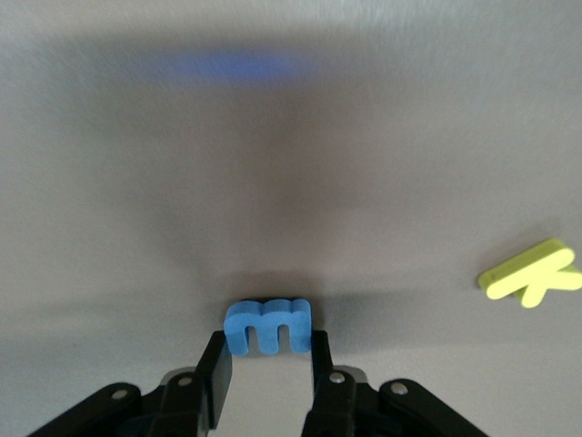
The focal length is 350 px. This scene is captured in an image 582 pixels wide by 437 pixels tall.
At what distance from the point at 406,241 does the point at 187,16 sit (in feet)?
0.340

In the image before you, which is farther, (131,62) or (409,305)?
(409,305)

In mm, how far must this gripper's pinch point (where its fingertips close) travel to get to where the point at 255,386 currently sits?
23

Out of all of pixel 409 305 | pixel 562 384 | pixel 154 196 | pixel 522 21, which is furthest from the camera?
pixel 562 384

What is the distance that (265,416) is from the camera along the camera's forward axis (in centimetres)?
18.0

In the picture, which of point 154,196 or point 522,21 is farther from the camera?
point 154,196

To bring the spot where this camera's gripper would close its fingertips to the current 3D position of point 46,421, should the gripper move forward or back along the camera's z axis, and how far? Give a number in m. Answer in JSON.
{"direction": "forward", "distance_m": 0.020}

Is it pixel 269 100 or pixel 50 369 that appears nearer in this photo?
pixel 269 100

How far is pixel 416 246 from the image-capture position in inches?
5.24

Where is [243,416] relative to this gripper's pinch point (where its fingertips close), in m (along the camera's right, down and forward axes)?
(-0.015, 0.041, 0.016)

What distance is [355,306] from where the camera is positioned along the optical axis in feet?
0.481

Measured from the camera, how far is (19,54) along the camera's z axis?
0.105 m

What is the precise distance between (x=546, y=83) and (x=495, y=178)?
32 mm

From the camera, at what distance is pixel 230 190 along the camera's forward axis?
12.4 centimetres

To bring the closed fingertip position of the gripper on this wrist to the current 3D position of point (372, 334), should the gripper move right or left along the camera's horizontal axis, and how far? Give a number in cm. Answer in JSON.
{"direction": "right", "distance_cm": 4.6}

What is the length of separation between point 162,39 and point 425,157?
9.0 cm

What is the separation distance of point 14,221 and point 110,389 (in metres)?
0.074

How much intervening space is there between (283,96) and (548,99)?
83 millimetres

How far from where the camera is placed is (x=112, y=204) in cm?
12.7

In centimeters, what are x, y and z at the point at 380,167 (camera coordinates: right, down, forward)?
(3.0, -1.8, 12.0)

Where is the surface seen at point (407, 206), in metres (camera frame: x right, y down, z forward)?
(0.041, -0.005, 0.126)

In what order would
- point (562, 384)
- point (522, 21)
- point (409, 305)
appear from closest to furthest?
point (522, 21) → point (409, 305) → point (562, 384)

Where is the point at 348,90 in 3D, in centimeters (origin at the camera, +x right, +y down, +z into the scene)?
(1.7, -4.0, 10.9)

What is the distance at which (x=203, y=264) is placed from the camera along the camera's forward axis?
138mm

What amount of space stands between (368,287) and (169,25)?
11.4 centimetres

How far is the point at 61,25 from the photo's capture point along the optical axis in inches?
3.98

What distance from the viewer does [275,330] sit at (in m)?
0.141
